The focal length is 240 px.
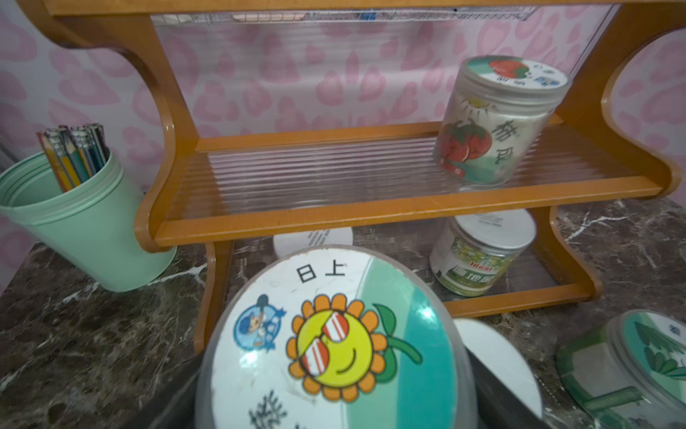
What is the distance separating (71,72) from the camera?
339mm

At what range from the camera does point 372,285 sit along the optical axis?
0.08 meters

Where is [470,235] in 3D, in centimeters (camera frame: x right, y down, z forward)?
(14.1, 2.1, 24.9)

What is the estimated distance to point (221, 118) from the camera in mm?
433

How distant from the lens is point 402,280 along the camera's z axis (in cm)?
8.4

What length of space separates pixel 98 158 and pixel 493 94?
39.3 centimetres

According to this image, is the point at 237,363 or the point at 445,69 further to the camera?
the point at 445,69

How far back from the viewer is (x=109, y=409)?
9.75 inches

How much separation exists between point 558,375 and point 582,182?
0.664ft

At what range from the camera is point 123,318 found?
0.31 metres

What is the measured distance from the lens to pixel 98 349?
0.28 m

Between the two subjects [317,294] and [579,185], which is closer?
[317,294]

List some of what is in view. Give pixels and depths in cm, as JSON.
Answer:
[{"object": "sunflower-lidded jar", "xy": [334, 334], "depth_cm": 7.4}]

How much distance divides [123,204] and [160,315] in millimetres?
139

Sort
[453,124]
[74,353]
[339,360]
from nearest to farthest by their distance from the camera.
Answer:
[339,360]
[453,124]
[74,353]

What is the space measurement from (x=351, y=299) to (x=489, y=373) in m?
0.05

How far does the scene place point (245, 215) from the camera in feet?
0.67

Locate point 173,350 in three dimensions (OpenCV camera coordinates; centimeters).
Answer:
(-19.1, 15.1, 28.3)
